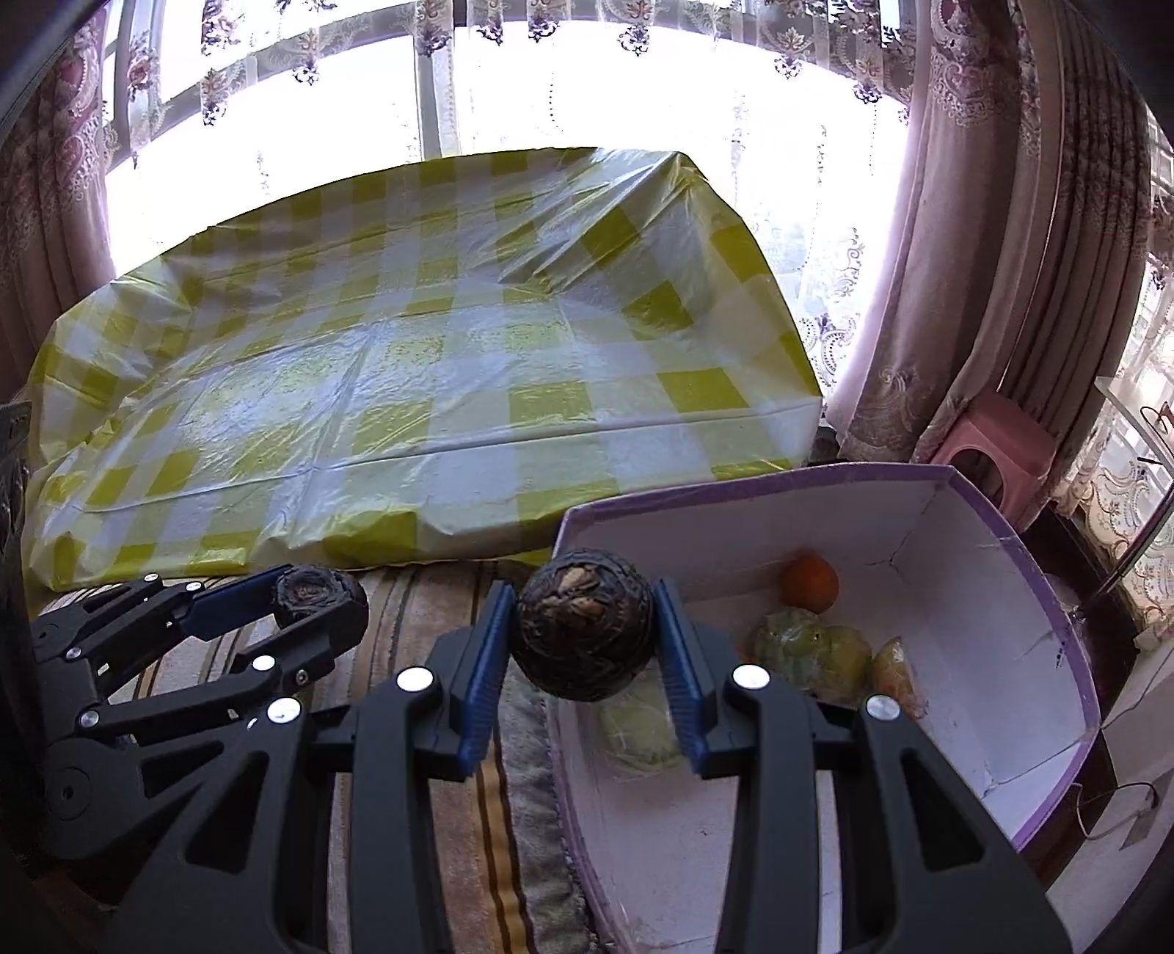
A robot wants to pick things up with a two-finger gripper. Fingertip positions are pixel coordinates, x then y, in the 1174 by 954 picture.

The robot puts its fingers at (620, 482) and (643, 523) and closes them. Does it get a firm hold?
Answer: Yes

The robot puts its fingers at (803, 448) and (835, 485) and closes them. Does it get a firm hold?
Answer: No

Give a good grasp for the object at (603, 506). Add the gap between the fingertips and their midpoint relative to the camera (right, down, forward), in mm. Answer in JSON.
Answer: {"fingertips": [[619, 470], [664, 536]], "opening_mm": 53, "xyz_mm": [30, 9, 244]}

